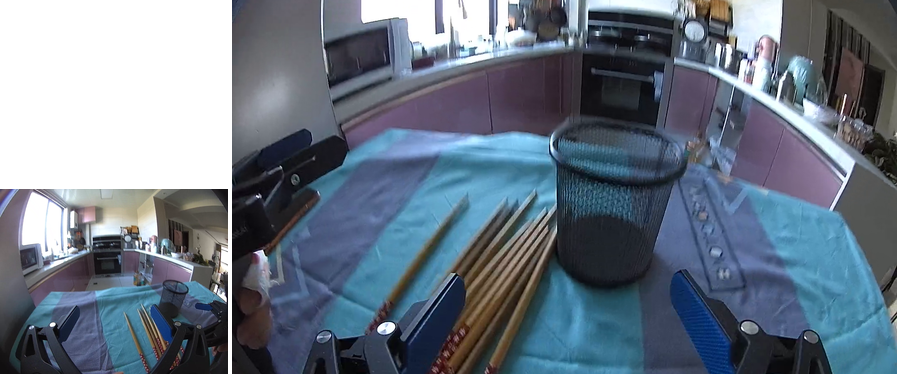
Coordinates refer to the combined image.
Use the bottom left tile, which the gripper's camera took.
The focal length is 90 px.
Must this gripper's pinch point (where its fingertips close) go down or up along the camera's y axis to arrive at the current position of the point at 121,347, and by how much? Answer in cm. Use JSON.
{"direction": "down", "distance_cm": 10.7}

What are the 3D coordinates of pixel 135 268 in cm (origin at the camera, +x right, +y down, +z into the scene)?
(61.4, -38.1, 253.8)

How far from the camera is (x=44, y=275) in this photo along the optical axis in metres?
0.475

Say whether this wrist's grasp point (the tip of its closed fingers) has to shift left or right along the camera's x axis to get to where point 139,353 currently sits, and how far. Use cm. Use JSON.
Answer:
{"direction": "right", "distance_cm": 5.1}

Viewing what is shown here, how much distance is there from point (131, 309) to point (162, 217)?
2168 millimetres

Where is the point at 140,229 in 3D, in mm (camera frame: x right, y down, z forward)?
(835, -1677, 2410)

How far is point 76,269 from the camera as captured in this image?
47.52 inches

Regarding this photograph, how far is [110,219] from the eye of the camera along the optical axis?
7.809 ft

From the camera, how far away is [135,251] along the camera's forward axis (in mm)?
2273

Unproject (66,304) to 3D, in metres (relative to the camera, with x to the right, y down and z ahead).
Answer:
(-0.177, 0.085, 0.279)

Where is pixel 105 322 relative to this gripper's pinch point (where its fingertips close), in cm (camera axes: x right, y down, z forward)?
(-2.5, 7.7, 8.5)

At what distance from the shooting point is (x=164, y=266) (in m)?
1.085

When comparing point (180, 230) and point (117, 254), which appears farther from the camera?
point (180, 230)

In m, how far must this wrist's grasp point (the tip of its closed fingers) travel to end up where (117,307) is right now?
0.147

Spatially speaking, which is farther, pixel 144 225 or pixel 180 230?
pixel 180 230

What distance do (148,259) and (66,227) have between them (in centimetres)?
216.3

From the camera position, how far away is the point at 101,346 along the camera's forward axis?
0.486 ft

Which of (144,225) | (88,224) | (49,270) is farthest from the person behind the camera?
(88,224)

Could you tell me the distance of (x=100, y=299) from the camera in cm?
29.5

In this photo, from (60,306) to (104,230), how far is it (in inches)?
112.58

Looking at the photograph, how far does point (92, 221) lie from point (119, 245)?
1.154 m

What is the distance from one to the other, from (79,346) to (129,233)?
9.866 feet

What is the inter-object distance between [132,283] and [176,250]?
2772mm

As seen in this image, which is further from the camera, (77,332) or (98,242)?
(98,242)

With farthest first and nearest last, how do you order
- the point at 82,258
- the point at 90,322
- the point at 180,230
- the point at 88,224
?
1. the point at 180,230
2. the point at 88,224
3. the point at 82,258
4. the point at 90,322

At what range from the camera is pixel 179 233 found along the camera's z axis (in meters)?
2.635

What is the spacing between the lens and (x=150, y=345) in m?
0.143
